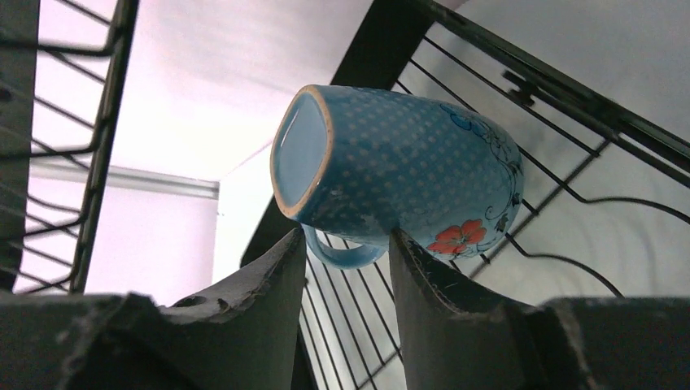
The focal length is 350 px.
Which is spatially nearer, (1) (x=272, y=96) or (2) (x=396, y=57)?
(2) (x=396, y=57)

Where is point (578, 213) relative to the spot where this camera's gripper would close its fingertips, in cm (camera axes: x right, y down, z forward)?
(10.1, -1.0, 0.2)

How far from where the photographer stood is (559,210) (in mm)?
158

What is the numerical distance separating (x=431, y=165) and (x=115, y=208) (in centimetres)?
65.9

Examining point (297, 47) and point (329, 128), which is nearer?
point (329, 128)

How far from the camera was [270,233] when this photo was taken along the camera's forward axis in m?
0.328

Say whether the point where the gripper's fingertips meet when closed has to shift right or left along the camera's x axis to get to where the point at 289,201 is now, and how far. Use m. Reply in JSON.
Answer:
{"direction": "left", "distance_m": 0.022}

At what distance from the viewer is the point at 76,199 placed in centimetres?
58.9

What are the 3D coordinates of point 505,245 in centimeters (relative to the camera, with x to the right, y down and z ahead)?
(7.9, 2.5, 17.6)

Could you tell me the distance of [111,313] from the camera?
0.114 ft

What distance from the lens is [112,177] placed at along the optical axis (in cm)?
60.9

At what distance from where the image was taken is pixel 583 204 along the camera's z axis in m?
0.150

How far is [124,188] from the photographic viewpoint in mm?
633

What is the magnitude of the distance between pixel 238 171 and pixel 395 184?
52.1 cm

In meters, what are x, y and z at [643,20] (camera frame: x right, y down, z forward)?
(0.136, -0.081, 0.160)

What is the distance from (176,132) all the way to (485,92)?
1.347 feet

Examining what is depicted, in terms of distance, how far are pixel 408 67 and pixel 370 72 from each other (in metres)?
0.028

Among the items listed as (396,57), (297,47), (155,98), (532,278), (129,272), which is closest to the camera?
(532,278)

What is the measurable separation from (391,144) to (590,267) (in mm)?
99

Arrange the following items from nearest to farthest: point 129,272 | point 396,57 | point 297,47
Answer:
1. point 396,57
2. point 297,47
3. point 129,272

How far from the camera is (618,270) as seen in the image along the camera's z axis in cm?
13.6

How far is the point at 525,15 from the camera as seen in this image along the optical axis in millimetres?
208

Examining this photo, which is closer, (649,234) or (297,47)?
(649,234)

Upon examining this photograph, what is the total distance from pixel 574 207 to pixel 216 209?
683 mm

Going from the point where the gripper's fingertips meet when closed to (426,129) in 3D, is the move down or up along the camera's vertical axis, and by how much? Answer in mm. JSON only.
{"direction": "up", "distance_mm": 44}

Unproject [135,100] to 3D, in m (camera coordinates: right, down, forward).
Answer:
(-0.236, -0.106, 0.386)

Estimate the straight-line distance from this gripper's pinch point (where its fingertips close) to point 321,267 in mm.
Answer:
171
